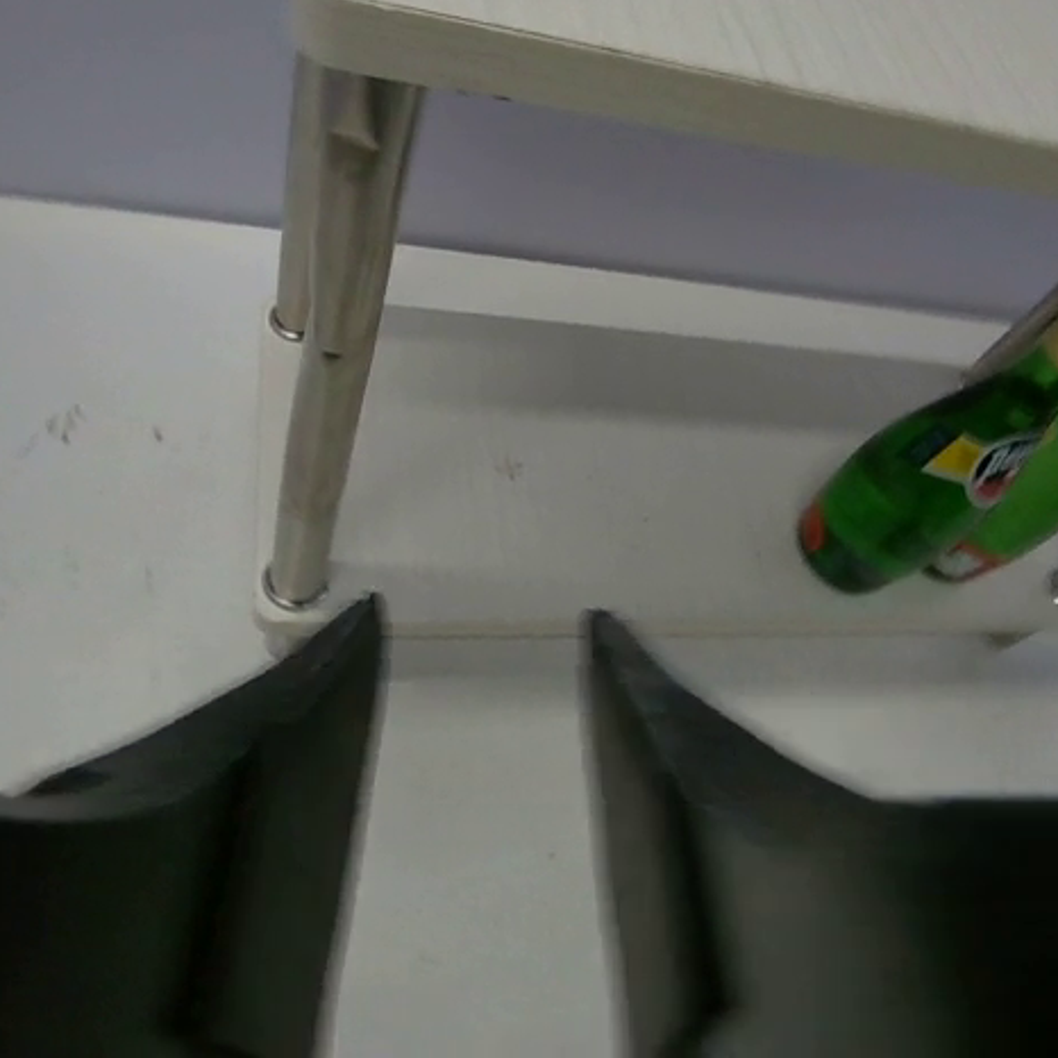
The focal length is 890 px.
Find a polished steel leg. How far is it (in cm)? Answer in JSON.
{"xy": [371, 114], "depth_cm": 19.4}
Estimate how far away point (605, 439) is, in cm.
50.2
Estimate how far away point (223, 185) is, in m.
0.57
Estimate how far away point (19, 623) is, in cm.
42.8
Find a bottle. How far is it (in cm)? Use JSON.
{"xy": [925, 477], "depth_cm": 41.4}
